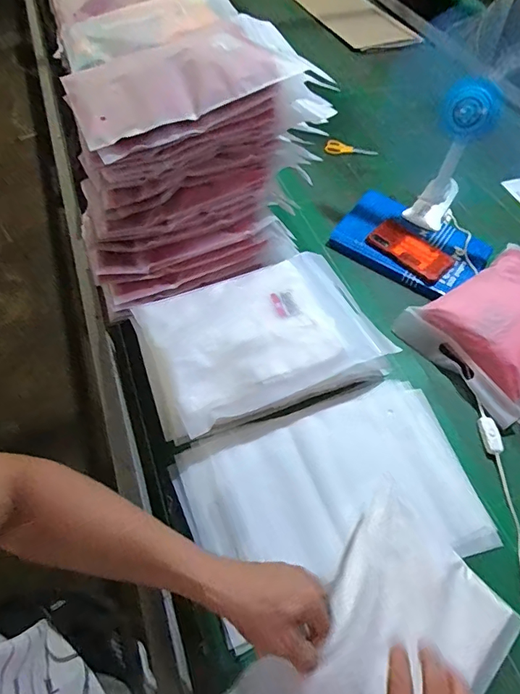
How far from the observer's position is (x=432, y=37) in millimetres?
1983

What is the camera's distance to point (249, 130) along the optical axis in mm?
670

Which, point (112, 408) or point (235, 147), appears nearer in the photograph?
point (235, 147)

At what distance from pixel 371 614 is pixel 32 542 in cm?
34.7

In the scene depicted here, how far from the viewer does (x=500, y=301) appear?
29.41 inches

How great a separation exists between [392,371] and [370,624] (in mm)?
391

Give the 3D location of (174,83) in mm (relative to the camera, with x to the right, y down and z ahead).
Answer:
(-121, -372, 636)

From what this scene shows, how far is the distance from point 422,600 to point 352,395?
0.293 metres

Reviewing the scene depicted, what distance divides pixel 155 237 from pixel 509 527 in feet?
2.185

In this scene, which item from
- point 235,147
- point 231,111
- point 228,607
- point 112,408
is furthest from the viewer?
point 112,408

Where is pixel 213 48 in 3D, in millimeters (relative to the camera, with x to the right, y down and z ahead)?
(-66, -422, 638)

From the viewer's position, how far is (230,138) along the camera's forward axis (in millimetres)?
661

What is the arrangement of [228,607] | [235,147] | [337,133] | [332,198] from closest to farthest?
[228,607]
[235,147]
[332,198]
[337,133]

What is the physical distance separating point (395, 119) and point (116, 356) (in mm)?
1040

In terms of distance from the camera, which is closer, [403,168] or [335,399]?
[335,399]

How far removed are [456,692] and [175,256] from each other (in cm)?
64.5

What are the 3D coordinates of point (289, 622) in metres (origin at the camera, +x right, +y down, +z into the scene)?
(0.026, 0.243, 0.397)

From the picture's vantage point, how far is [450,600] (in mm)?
542

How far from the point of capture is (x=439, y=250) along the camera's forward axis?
2.906 feet

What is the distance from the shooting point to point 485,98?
76.4cm

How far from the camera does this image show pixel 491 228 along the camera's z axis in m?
0.976

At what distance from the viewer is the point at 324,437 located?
67.1 centimetres

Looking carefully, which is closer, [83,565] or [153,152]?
[83,565]
